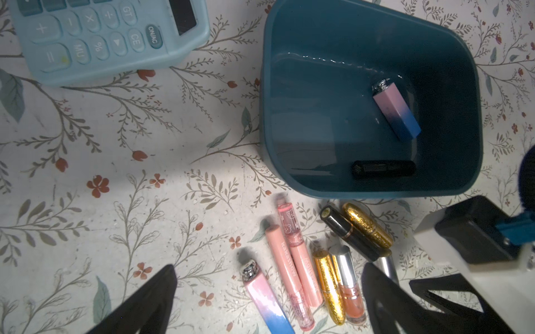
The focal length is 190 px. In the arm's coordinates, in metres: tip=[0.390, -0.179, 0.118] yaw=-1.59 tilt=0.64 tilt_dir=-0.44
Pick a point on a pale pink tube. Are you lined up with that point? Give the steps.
Pale pink tube: pixel (287, 213)
Spot straight below the gripper: (239, 230)
Error right in the picture ≈ 0.046 m
Error up in the picture ≈ 0.016 m
Picture right, in the arm's axes = (cos(yaw), sin(yaw)) = (cos(-1.59), sin(-1.59)) = (-0.019, -1.000)
Picture up, in the arm's axes = (-sin(yaw), cos(yaw)) = (1.000, -0.019)
Move = error right × picture right + error up × picture up = 0.046 × (-0.019, -1.000) + 0.016 × (1.000, -0.019) = (0.015, -0.046) m
Goal = tip + move = (0.390, -0.179) + (0.015, -0.046) = (0.405, -0.225) m
Distance to move = √(0.015² + (-0.046)²) = 0.048 m
Lined up (within 0.02 m)? 0.048 ≥ 0.02, so no
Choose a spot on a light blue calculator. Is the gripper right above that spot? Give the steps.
Light blue calculator: pixel (84, 39)
Spot straight below the gripper: (239, 230)
Error right in the picture ≈ -0.128 m
Error up in the picture ≈ 0.152 m
Picture right, in the arm's axes = (cos(yaw), sin(yaw)) = (cos(-1.59), sin(-1.59)) = (-0.019, -1.000)
Picture up, in the arm's axes = (-sin(yaw), cos(yaw)) = (1.000, -0.019)
Move = error right × picture right + error up × picture up = -0.128 × (-0.019, -1.000) + 0.152 × (1.000, -0.019) = (0.154, 0.125) m
Goal = tip + move = (0.390, -0.179) + (0.154, 0.125) = (0.544, -0.054) m
Distance to move = √(0.154² + 0.125²) = 0.198 m
Lined up (within 0.02 m)? 0.198 ≥ 0.02, so no
